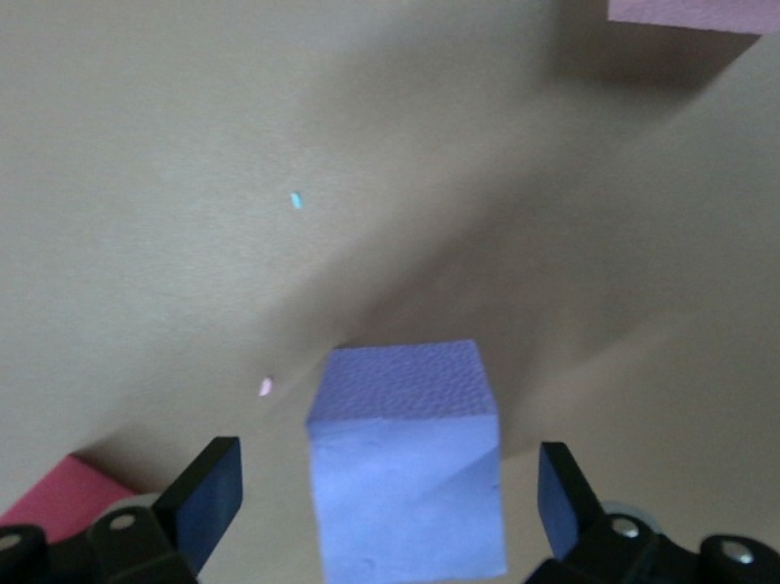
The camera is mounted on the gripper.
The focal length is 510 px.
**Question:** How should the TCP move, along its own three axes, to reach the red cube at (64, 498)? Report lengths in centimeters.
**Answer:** left 13.1, then down 2.8, then forward 3.1

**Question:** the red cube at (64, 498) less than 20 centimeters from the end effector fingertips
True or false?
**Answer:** true

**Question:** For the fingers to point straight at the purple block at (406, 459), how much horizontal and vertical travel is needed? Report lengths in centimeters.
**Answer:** right 0.6, then up 0.9

